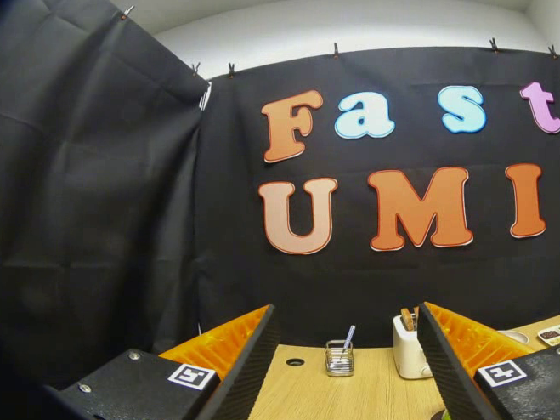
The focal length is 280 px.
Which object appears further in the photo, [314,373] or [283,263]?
[283,263]

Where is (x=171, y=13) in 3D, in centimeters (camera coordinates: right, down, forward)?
(-133.4, -222.0, 200.7)

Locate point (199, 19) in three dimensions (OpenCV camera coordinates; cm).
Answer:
(-104.6, -223.5, 222.1)

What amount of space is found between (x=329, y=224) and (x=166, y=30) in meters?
3.047

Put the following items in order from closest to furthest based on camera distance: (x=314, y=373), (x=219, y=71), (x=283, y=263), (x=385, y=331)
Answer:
1. (x=314, y=373)
2. (x=385, y=331)
3. (x=283, y=263)
4. (x=219, y=71)

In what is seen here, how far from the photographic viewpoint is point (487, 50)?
0.868 metres

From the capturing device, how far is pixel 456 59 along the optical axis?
91.6 centimetres

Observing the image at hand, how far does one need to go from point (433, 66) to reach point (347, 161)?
676mm

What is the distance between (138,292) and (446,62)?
1.669 metres

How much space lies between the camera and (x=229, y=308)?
102.5cm

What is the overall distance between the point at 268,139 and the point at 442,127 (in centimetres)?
70.4

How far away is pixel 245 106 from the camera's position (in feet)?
4.036

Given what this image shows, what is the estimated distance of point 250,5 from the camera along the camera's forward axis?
6.706ft

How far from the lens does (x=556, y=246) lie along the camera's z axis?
2.089 ft

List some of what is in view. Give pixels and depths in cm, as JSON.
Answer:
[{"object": "jar", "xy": [339, 358], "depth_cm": 65.2}, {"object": "holder", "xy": [410, 352], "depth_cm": 55.2}]

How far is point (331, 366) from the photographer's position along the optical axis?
634 millimetres

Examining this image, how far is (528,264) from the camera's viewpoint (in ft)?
2.204

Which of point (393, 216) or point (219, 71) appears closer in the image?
point (393, 216)
